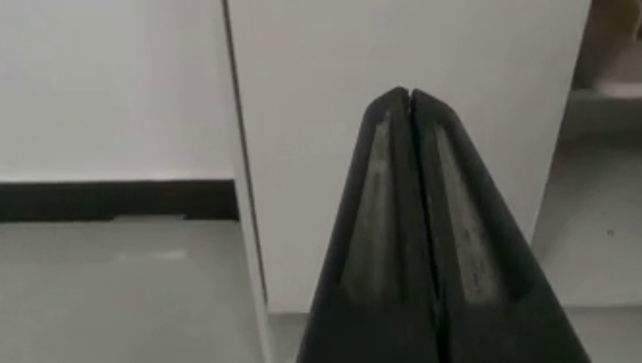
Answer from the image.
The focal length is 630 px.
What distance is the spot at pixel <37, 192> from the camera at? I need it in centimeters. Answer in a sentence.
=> The z-distance from the camera to the spot at pixel <37, 192> is 81.7 centimeters.
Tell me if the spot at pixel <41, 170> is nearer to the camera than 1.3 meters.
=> Yes
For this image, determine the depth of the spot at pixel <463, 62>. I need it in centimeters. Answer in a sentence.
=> Along the camera's viewing axis, the spot at pixel <463, 62> is 41.9 centimeters out.
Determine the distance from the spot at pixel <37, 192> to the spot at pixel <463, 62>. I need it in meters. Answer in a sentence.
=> The straight-line distance between the spot at pixel <37, 192> and the spot at pixel <463, 62> is 0.610 meters.
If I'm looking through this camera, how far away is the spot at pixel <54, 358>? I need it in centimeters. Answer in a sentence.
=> The distance from the camera to the spot at pixel <54, 358> is 70.6 centimeters.
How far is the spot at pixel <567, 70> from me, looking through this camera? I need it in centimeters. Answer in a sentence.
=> Looking through the camera, the spot at pixel <567, 70> is about 41.9 centimeters away.
